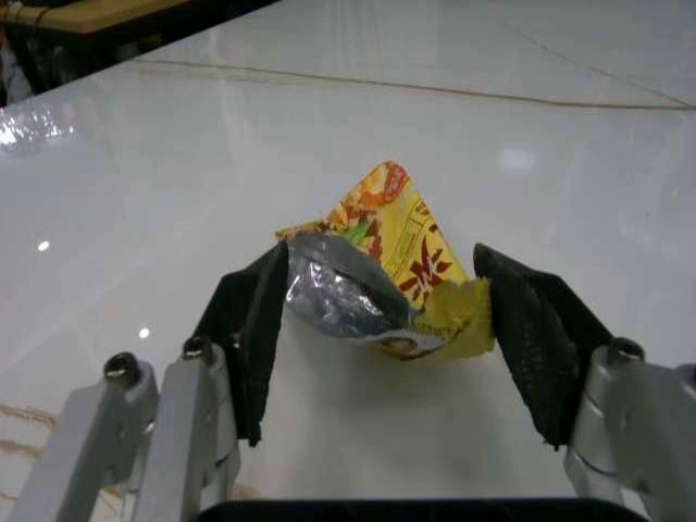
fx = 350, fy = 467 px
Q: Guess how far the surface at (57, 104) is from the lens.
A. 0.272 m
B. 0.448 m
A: B
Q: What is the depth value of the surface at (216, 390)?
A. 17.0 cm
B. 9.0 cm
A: B
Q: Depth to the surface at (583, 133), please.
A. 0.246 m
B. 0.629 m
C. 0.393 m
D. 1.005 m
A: A
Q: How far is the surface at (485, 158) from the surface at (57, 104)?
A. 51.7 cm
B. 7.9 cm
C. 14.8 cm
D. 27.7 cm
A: A
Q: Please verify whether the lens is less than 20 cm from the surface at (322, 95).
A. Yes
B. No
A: B
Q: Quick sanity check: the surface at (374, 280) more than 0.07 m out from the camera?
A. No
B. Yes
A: B
